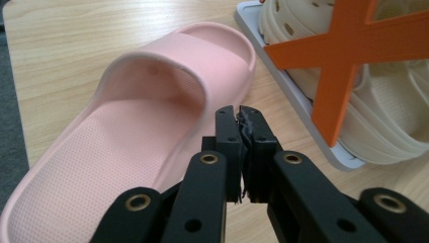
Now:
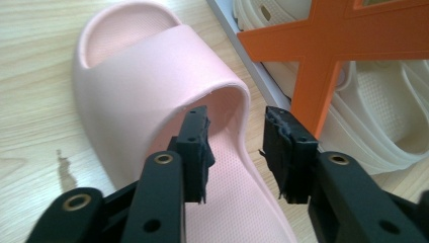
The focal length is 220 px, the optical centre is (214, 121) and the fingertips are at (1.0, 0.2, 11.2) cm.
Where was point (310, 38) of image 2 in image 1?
[329, 48]
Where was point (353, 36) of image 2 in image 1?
[367, 45]
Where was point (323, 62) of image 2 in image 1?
[341, 66]
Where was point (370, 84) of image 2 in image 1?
[382, 87]
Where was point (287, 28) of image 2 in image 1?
[310, 41]
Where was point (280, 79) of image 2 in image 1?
[303, 83]
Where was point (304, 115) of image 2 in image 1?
[325, 114]
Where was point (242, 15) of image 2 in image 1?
[268, 32]
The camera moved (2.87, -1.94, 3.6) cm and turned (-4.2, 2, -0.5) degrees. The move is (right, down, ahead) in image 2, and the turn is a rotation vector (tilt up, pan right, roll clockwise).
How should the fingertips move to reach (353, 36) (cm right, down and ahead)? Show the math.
Same point in image 1: (367, 45)
Lens distortion: small
Corrected for the turn = (367, 45) rotated by (4.2, -2, 0.5) degrees = (361, 30)
Shift in x = 361 - 353 = 8 px, too small to triangulate
Depth by eye ≈ 13.6 cm
Right of the camera = (x - centre x) × depth / focal length = (353 - 214) × 13.6 / 220 = 8.6 cm
Down from the camera = (y - centre y) × depth / focal length = (36 - 121) × 13.6 / 220 = -5.3 cm
Offset = (right, down, depth) - fingertips = (8.6, -5.3, 13.6) - (1.0, 0.2, 11.2) = (7.6, -5.5, 2.4) cm
Is that point where the fingertips would close? no
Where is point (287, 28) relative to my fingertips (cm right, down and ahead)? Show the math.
Same point in image 1: (310, 41)
Lens distortion: small
Corrected for the turn = (310, 41) rotated by (4.2, -2, 0.5) degrees = (304, 24)
Shift in x = 304 - 287 = 17 px
Pixels from centre = 304 - 214 = 90 px
Depth = (focal length × move right - pixels from centre × move ahead) / shift = (220 × 2.87 - 90 × 3.6) / 17 = (631.4 - 324) / 17 = 307.4 / 17 = 18.1 cm
Right of the camera = (x - centre x) × depth / focal length = (287 - 214) × 18.1 / 220 = 6.0 cm
Down from the camera = (y - centre y) × depth / focal length = (28 - 121) × 18.1 / 220 = -7.7 cm
Offset = (right, down, depth) - fingertips = (6.0, -7.7, 18.1) - (1.0, 0.2, 11.2) = (5.0, -7.9, 6.9) cm
Is that point where the fingertips would close? no
